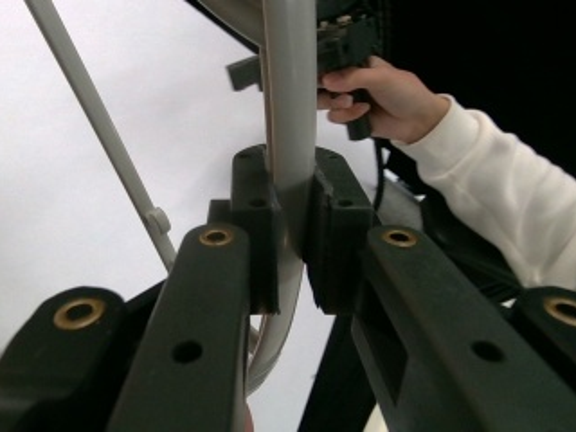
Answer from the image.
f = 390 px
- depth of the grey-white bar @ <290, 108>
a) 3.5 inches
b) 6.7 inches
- a
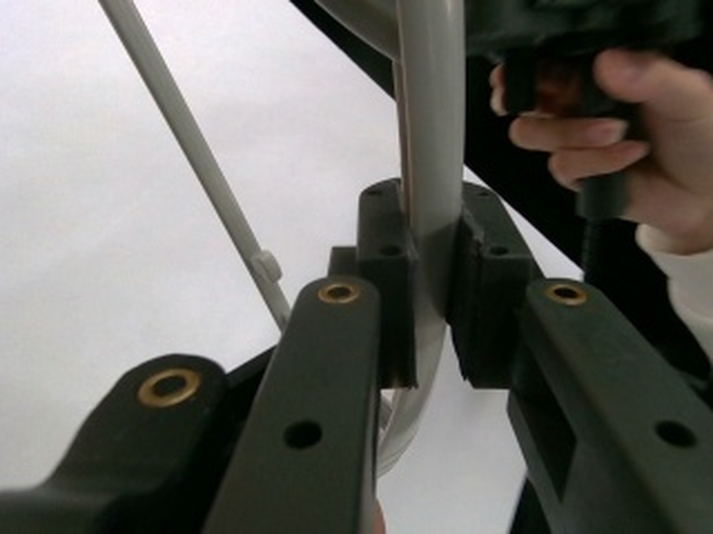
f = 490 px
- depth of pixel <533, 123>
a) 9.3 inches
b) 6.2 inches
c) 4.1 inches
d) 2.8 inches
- a
